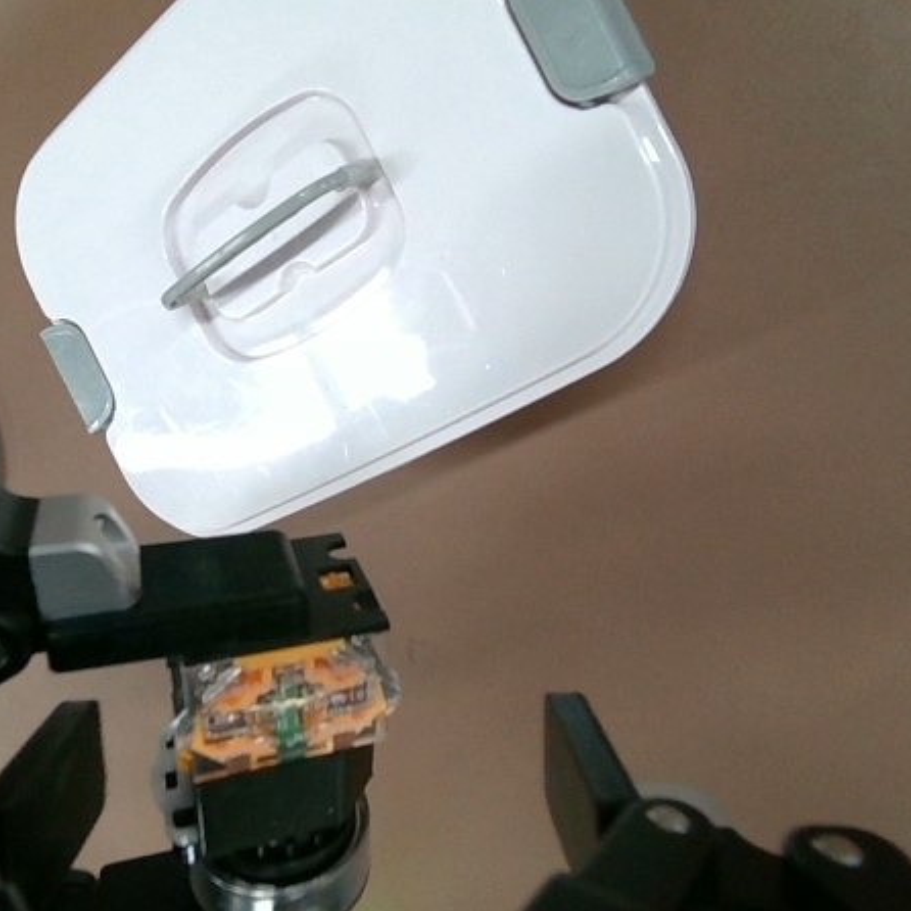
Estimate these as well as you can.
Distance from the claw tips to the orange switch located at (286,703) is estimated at 0.012 meters.
